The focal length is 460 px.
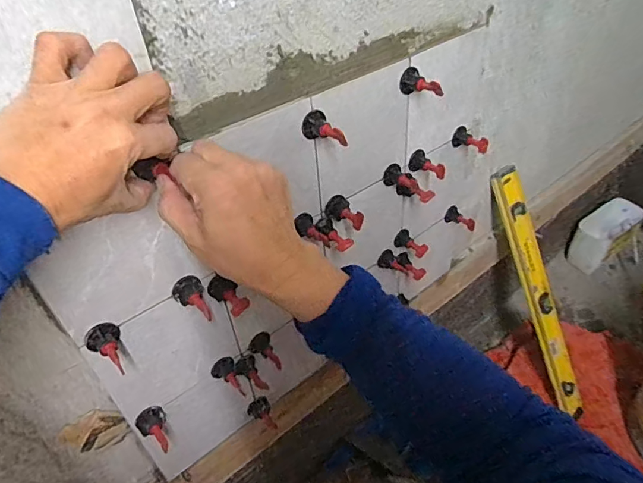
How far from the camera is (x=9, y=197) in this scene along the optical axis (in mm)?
258

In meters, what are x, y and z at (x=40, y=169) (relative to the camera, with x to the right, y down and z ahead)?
(-0.168, -0.043, 0.273)

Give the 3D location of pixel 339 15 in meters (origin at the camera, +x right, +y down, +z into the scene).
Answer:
(0.018, -0.232, 0.470)

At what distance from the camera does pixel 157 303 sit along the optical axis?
46.8 cm

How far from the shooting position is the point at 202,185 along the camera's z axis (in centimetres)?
31.7

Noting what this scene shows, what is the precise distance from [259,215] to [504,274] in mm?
932

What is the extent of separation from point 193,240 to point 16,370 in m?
0.246

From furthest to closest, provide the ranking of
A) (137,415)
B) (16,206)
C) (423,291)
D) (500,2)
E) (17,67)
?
(423,291) → (500,2) → (137,415) → (17,67) → (16,206)

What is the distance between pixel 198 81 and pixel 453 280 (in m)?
0.686

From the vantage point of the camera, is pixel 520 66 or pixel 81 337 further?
pixel 520 66

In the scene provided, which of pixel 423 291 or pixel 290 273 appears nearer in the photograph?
pixel 290 273

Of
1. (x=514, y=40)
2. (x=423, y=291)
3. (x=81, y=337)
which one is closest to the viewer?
(x=81, y=337)

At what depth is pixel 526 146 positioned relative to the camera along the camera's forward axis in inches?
34.61

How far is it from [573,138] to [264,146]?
0.823 meters

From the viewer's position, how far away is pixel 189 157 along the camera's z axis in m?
0.340

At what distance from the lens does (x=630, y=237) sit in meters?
1.353

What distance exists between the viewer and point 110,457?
558 mm

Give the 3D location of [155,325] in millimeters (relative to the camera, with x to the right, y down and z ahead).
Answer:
(-174, 89, 481)

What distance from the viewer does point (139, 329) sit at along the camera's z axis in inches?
18.51

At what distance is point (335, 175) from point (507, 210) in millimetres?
475

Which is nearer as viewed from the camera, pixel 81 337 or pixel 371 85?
pixel 81 337

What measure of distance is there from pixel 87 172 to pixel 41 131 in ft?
0.115

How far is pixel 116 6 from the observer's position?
31.8cm
